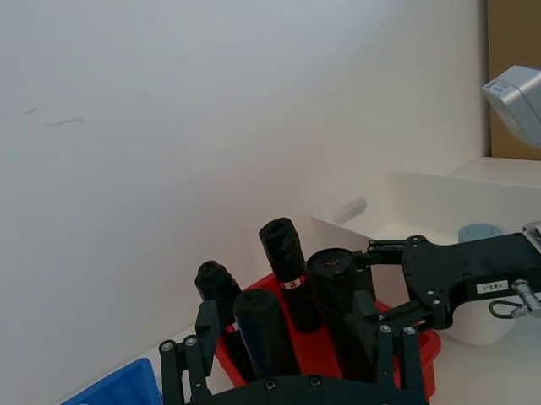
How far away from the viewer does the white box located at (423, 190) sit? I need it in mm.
560 mm
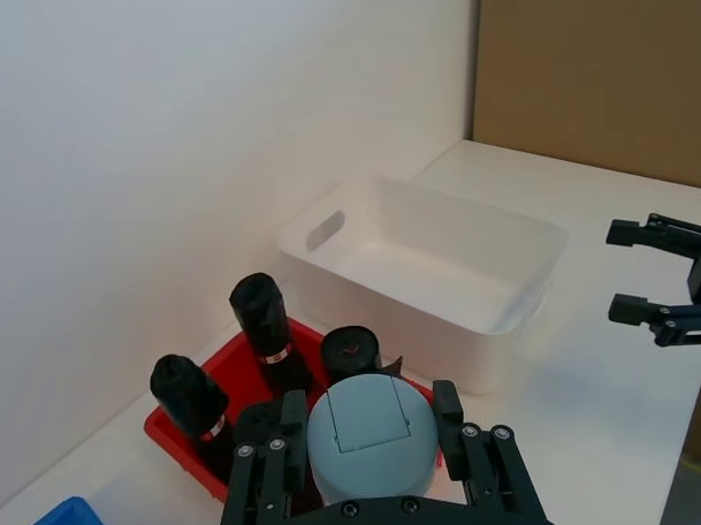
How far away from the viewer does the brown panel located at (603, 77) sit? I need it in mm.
736 mm
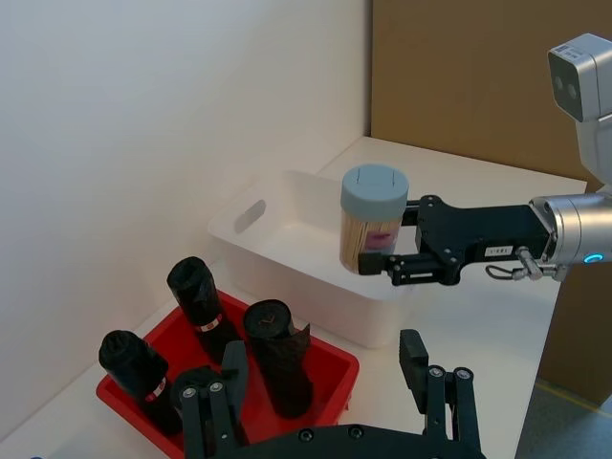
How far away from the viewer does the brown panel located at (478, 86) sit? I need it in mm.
769 mm
